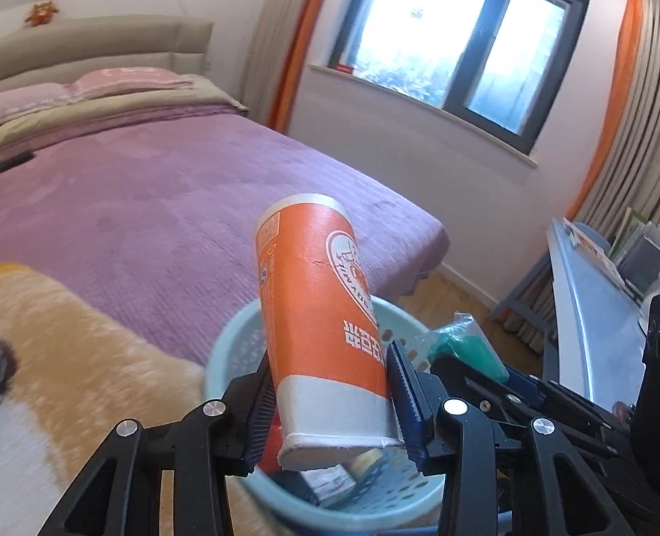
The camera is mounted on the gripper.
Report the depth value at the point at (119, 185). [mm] 685
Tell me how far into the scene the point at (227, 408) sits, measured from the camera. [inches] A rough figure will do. 3
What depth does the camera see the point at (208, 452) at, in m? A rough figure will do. 0.06
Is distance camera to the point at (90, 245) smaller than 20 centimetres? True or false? false
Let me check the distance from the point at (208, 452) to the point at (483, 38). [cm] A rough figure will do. 205
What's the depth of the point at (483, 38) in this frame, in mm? 1230
